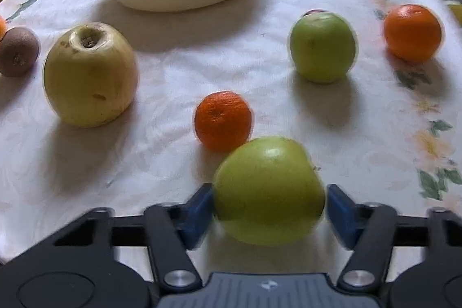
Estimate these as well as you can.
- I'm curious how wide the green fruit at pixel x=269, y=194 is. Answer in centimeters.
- 4.4 centimeters
